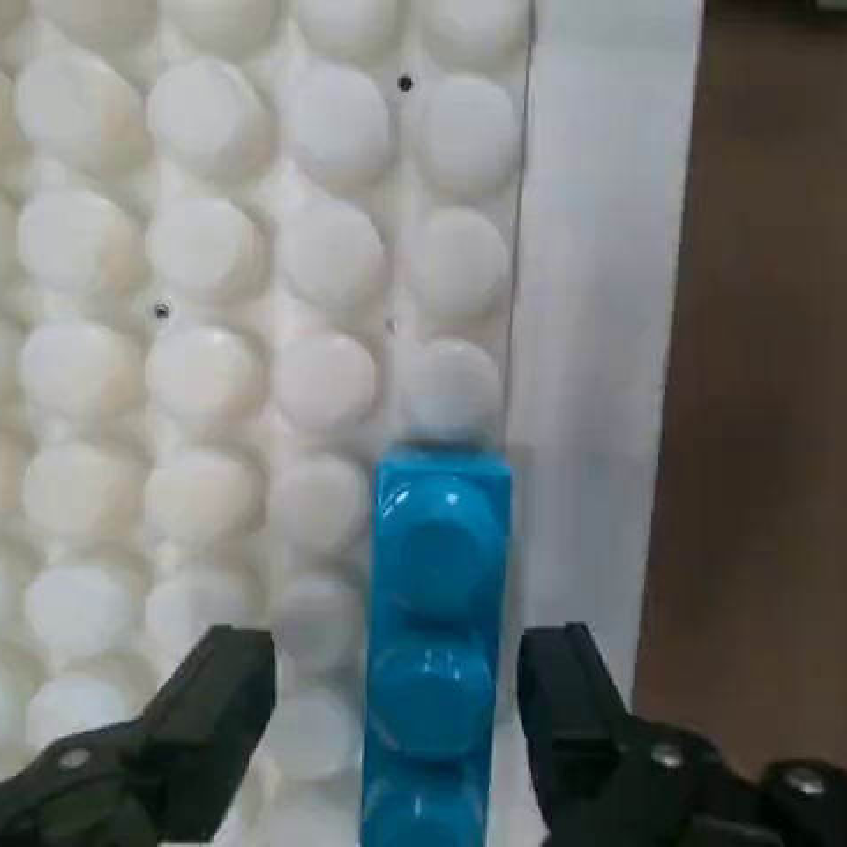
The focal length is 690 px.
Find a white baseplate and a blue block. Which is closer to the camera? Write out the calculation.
White baseplate: at (142, 318), depth ≈ 17.7 cm
Blue block: at (434, 602), depth ≈ 13.8 cm
Depths: 13.8 < 17.7
Closer to the camera: blue block
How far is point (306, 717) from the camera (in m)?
0.18
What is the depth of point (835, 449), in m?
0.20
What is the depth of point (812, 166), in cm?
19.4
